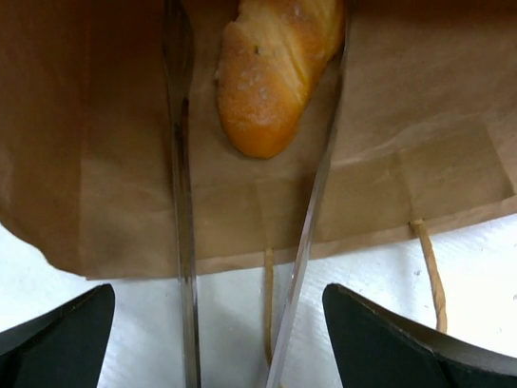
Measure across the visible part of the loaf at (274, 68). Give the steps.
Physical size ≈ 5.8 cm
Endpoints: (221, 41), (314, 88)
Size in pixels = √((314 - 221)² + (88 - 41)²) = 104 px
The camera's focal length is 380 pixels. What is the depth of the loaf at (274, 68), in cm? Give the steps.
Distance = focal length × physical size / size in pixels = 380 × 5.8 / 104 = 21.2 cm
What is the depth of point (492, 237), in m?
0.183
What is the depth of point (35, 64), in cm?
15.9
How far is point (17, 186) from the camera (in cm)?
13.8
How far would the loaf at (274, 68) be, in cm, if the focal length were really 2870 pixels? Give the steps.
Distance = focal length × physical size / size in pixels = 2870 × 5.8 / 104 = 160.1 cm
